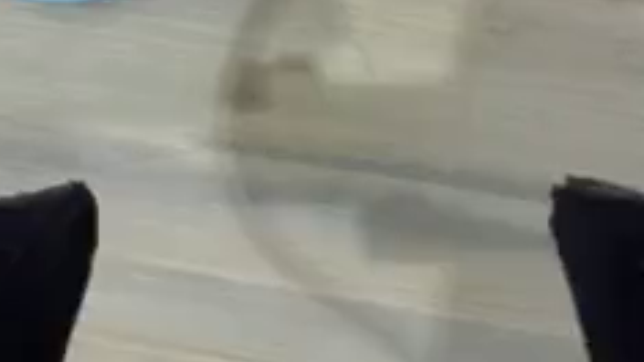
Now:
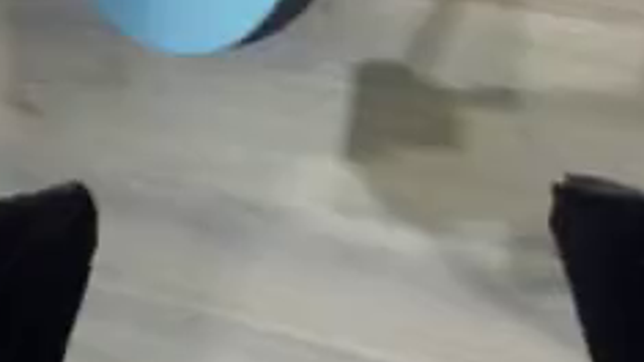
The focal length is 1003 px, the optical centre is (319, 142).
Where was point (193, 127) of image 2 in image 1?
[59, 71]
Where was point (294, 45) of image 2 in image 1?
out of view
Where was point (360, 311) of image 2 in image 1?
[223, 237]
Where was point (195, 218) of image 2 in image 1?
[63, 158]
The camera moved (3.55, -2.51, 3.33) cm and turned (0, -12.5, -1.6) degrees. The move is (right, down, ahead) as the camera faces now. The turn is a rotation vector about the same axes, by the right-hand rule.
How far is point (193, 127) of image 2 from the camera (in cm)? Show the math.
Same point in image 1: (59, 71)
Lens distortion: small
With the camera's turn undone = (59, 71) rotated by (0, 12.5, 1.6) degrees = (285, 69)
Disparity in x = 285 - 193 = 92 px
Pixels from centre = 285 - 319 = -34 px
Depth = (focal length * move right - pixels from centre * move ahead) / disparity = (1003 * 3.55 - (-34) * 3.33) / 92 = (3560.65 - (-113.22)) / 92 = 3673.87 / 92 = 39.9 cm
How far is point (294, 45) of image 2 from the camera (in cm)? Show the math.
Same point in image 1: out of view, so can't triangulate
Depth ~ 37.8 cm
